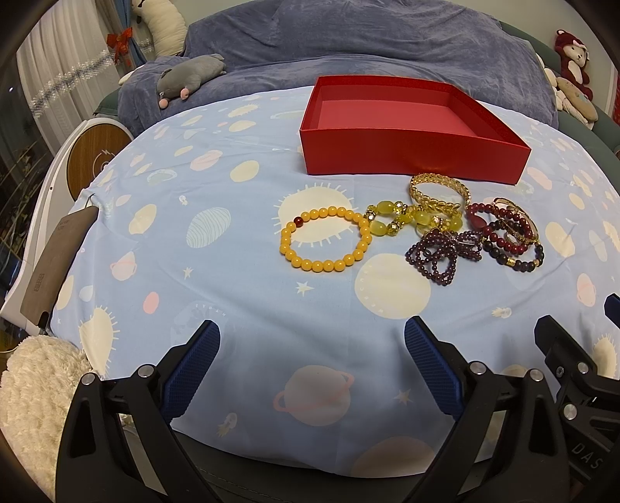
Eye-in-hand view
How far is the sheet at pixel x=232, y=271 to the box at pixel x=410, y=163? A rough figure will do.
=> 18 centimeters
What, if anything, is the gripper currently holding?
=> The gripper is not holding anything.
Does the camera see the sheet at pixel x=232, y=271 from a shorter distance than the box at pixel x=410, y=163? (yes/no)
=> Yes
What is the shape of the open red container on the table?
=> The open red container is rectangular.
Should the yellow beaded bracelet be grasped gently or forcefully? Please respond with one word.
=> Gently
